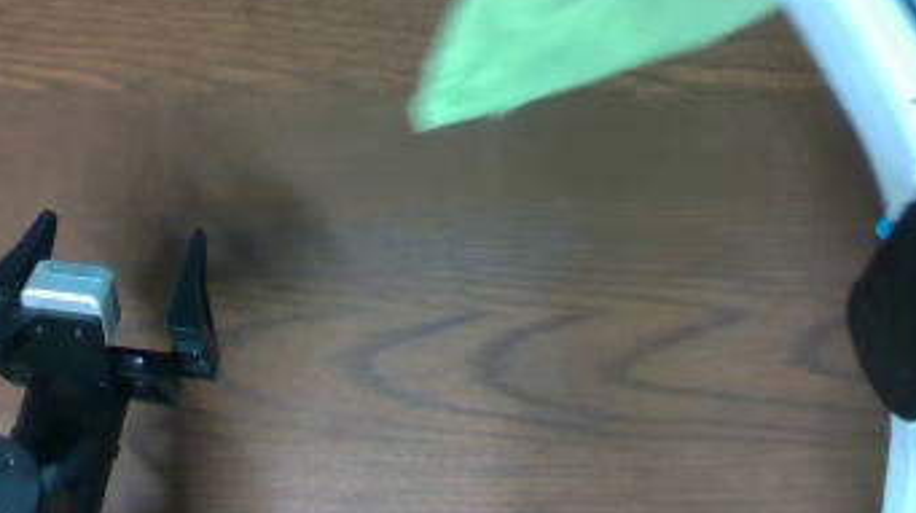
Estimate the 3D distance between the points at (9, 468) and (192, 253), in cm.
17.7
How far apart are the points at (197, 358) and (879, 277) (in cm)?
38.5
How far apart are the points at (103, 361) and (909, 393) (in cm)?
42.0
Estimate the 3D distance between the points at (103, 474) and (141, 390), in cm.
5.2
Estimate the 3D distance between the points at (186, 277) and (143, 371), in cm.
6.2
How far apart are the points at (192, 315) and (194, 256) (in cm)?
4.5
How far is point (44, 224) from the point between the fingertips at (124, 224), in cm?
4.7
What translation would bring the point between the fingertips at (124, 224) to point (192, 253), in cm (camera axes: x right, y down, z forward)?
4.5, 1.6, -2.0
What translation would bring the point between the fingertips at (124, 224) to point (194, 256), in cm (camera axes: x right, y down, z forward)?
4.7, 1.8, -2.2
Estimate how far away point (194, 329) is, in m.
0.688
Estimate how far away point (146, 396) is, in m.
0.719
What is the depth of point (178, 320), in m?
0.690
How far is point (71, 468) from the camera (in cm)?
66.1
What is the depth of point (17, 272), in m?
0.710
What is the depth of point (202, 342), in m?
0.697
